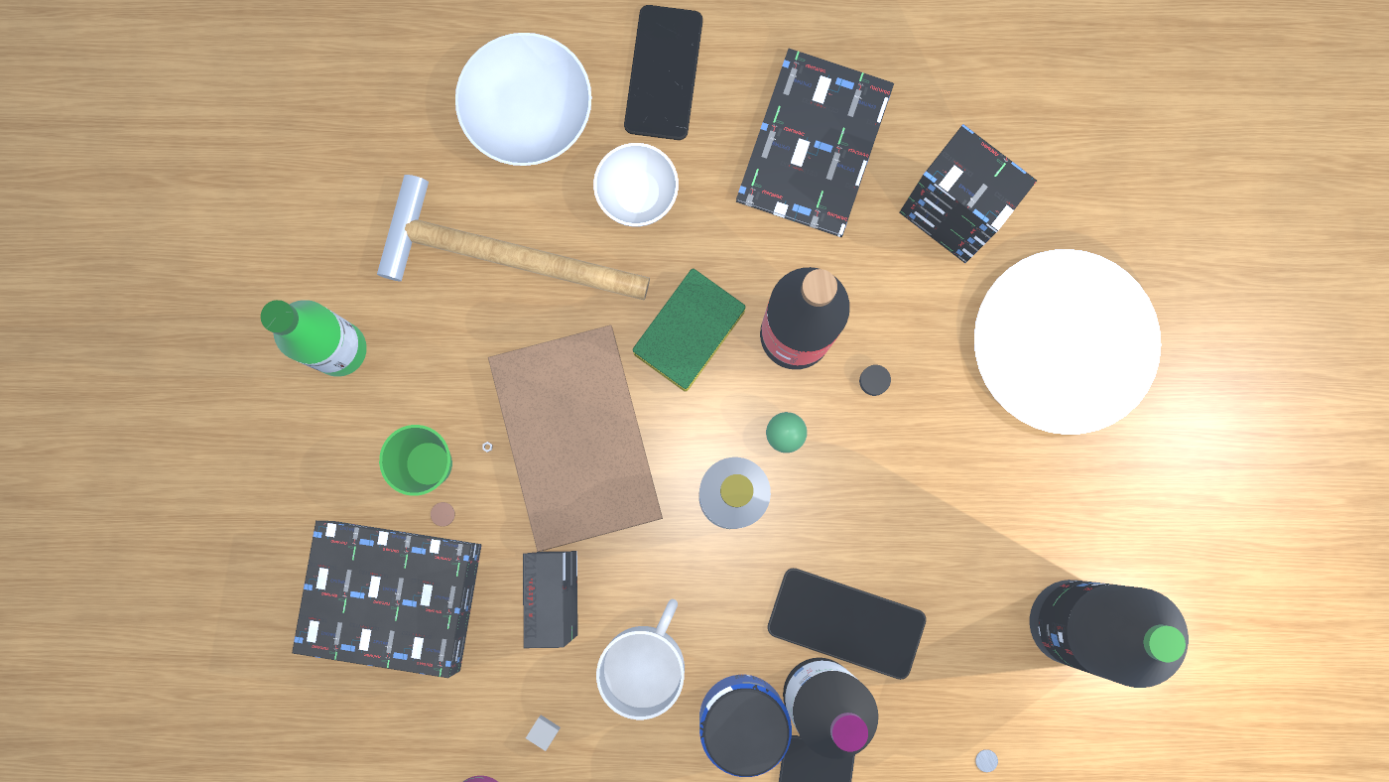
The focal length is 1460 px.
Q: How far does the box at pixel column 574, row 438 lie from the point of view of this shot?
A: 1.52 m.
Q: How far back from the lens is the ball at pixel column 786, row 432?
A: 1.50 m.
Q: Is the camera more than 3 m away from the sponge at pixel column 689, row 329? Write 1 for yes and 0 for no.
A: 0
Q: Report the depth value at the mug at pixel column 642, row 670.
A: 1.52 m.
